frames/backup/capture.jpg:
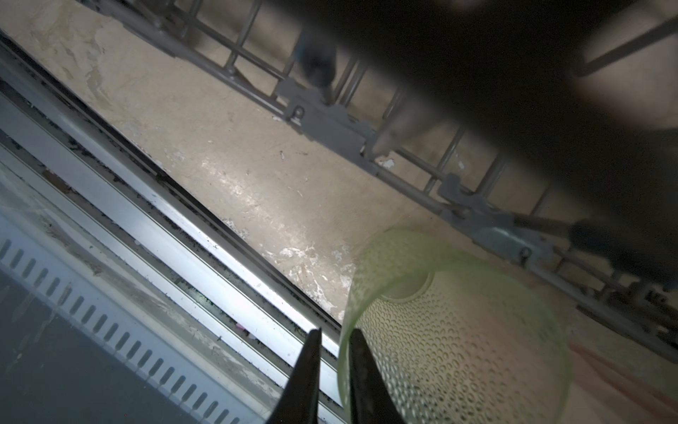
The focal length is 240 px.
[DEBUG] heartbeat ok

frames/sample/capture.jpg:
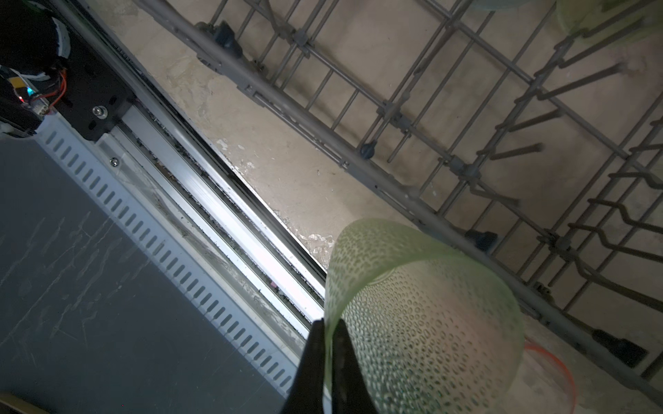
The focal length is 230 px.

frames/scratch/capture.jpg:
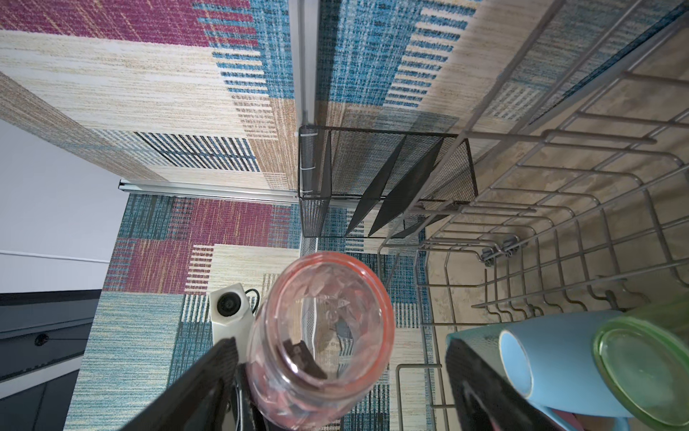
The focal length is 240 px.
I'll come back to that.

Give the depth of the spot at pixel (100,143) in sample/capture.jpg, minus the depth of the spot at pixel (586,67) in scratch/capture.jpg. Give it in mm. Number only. -62
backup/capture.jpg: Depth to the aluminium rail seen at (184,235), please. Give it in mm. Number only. 183
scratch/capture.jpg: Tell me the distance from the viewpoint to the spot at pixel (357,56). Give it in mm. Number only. 329
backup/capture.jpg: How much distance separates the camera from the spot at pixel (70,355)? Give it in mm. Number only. 193
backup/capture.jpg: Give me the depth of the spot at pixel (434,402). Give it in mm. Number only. 104
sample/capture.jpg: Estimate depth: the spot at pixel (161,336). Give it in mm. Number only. 280
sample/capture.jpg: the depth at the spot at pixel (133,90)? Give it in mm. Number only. 255
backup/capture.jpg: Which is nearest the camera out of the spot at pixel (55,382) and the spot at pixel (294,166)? spot at pixel (294,166)
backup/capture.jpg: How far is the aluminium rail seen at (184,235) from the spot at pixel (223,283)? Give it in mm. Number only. 45
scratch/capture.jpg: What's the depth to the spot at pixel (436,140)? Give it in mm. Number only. 447
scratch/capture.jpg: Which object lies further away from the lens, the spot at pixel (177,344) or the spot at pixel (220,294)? spot at pixel (177,344)
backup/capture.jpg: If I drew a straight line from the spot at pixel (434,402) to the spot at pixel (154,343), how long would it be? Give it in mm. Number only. 208
